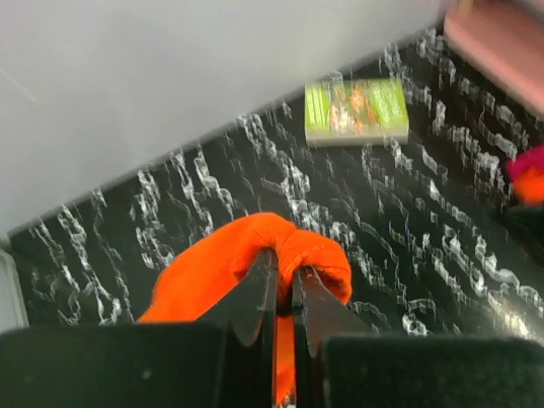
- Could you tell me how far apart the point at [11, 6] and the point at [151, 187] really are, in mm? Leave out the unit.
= 361
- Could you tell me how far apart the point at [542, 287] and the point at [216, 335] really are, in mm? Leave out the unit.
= 715
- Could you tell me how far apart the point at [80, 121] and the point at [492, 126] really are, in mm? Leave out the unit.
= 749
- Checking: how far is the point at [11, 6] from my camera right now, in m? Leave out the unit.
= 0.484
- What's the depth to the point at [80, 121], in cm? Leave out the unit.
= 65.0
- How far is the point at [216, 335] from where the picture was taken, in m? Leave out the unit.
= 0.037
